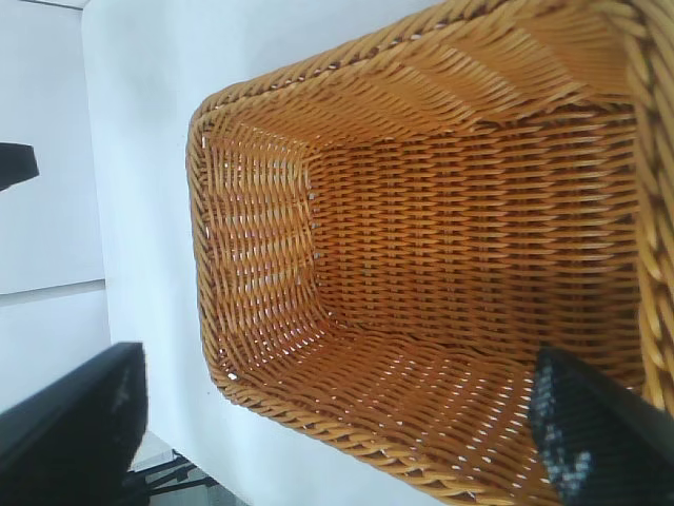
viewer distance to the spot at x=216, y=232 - 0.355 m
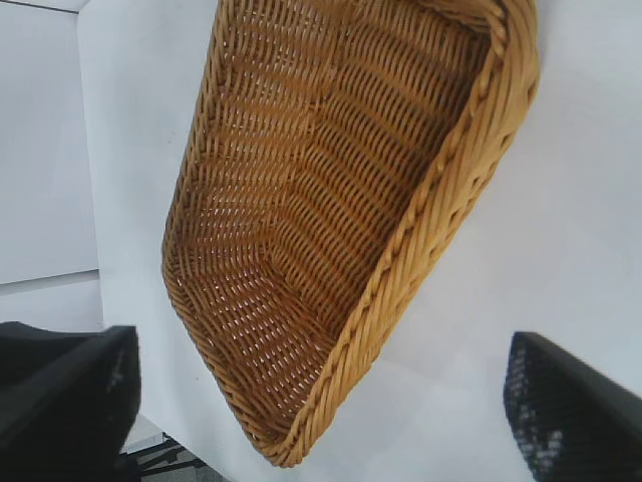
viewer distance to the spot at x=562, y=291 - 0.252 m
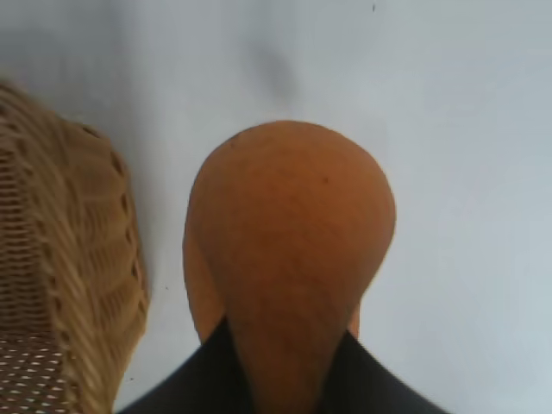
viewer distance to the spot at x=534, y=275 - 0.218 m
